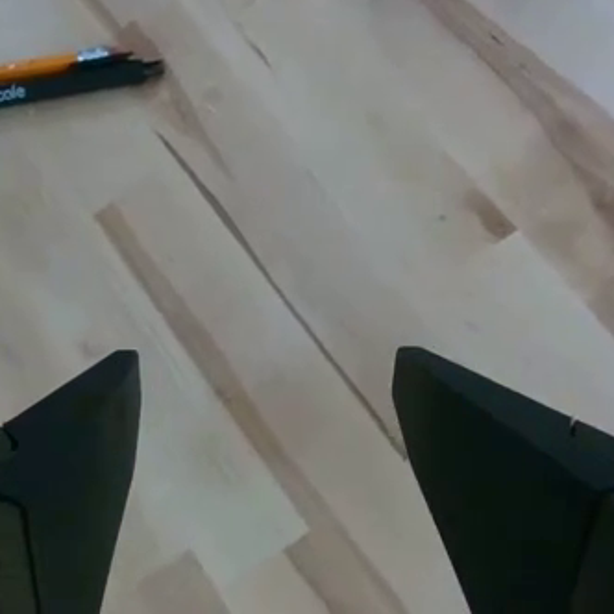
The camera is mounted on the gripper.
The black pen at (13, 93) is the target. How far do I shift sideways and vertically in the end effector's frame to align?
4.1 inches left, 1.5 inches up
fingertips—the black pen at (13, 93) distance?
~8.5 inches
